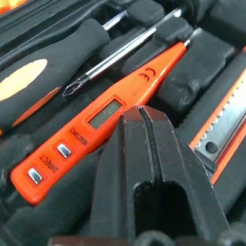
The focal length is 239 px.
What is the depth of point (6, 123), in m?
0.100
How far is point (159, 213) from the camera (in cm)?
6.1
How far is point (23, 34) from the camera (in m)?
0.117
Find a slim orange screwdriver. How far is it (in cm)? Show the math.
Position in the image: (104, 118)
Opposite edges: (19, 192), (183, 43)
Apparent size = √((183 − 19)² + (192 − 43)²) = 222 px
True size ≈ 10.0 cm
Depth = focal length × true size ÷ apparent size = 239 × 10.0 ÷ 222 = 10.8 cm
